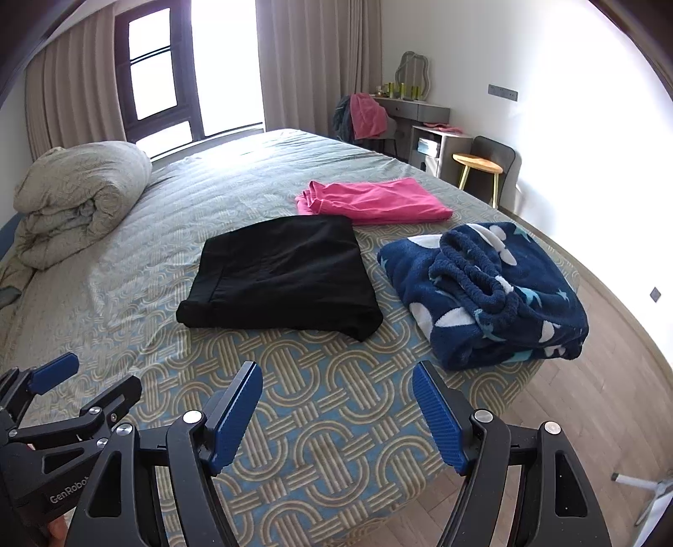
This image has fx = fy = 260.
Measured from the camera, the folded pink garment at (374, 200) is 506 millimeters away.
Relative to the camera, the point at (523, 250) sits at a depth of 302 millimeters.
The distance of the folded pink garment at (374, 200) from the navy fleece garment at (488, 290) is about 344 millimeters.
Between the navy fleece garment at (488, 290) and the point at (235, 368), the more distant from the lens is the point at (235, 368).
Comparing the point at (218, 192) and the point at (501, 107), the smaller distance from the camera belongs to the point at (218, 192).
